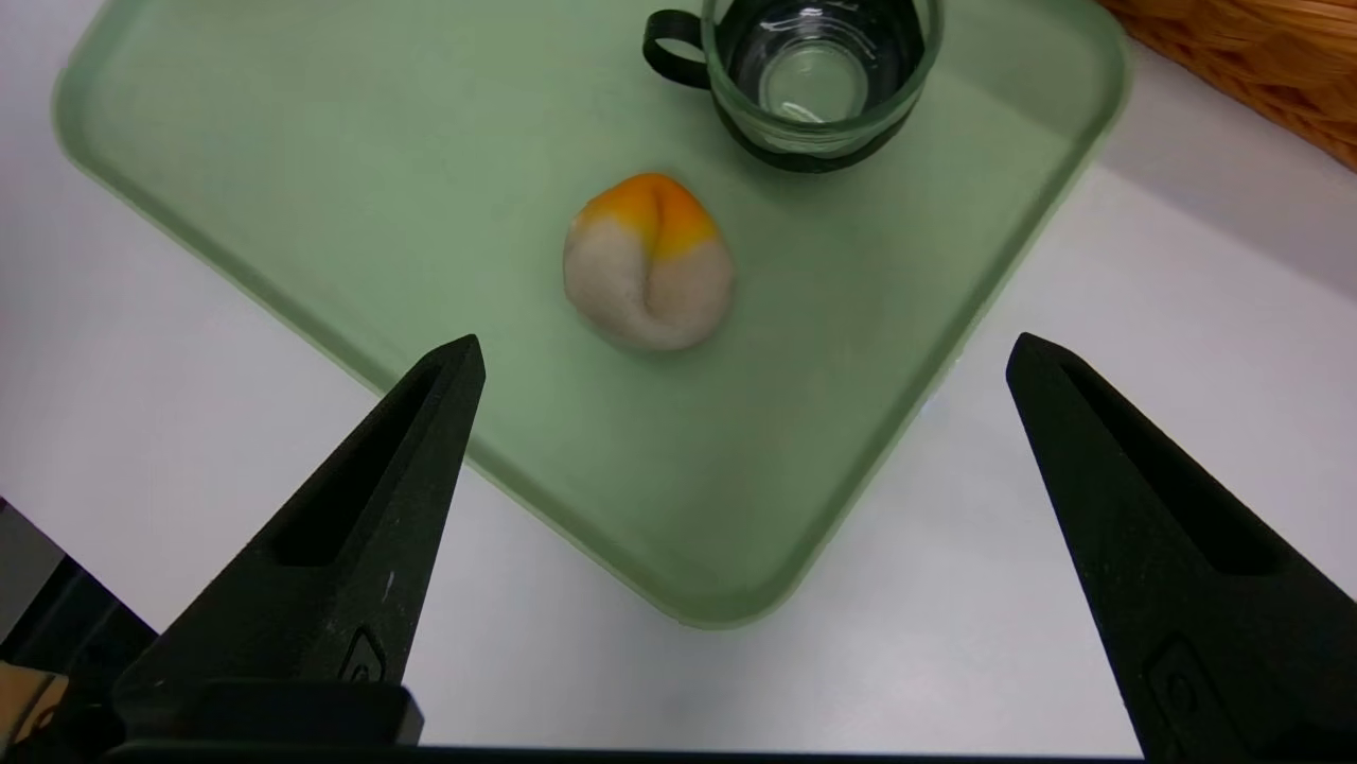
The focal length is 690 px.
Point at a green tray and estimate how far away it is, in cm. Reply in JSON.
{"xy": [365, 144], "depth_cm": 29.0}
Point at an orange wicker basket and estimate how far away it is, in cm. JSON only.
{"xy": [1269, 49], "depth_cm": 21.0}
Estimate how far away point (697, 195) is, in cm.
27.0
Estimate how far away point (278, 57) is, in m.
0.298
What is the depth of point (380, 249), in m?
0.285
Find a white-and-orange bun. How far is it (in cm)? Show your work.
Pixel: (648, 258)
Endpoints: (595, 199), (700, 340)
Apparent size = sqrt((700 - 595)**2 + (340 - 199)**2) = 176 px
Physical size ~ 5.9 cm
Distance = focal length * physical size / apparent size = 690 * 5.9 / 176 = 23.1 cm
